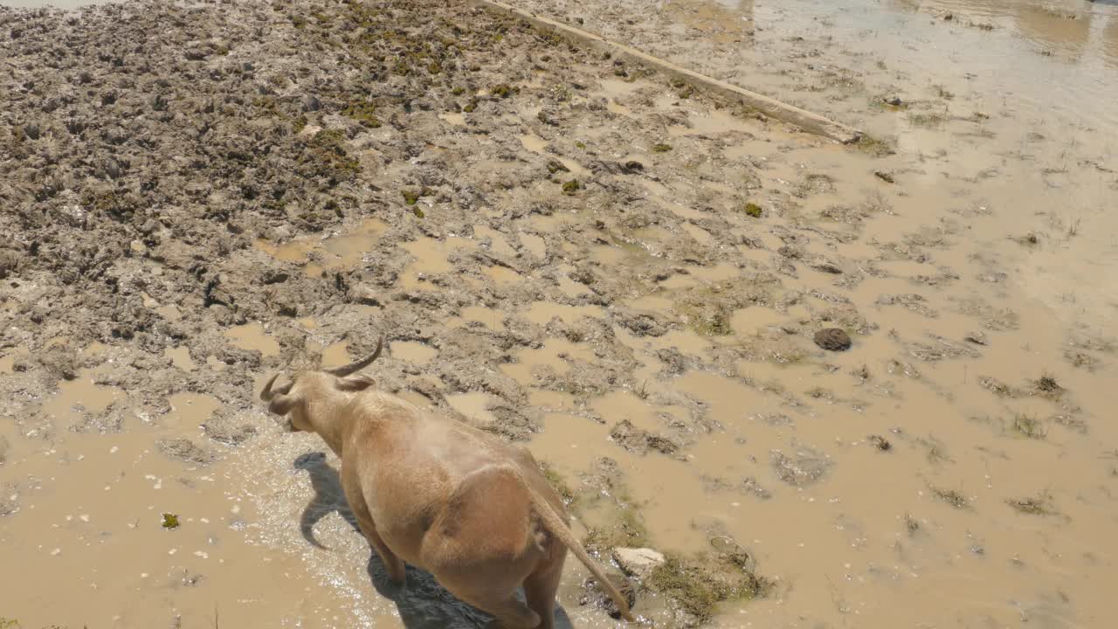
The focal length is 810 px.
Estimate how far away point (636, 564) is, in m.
6.123
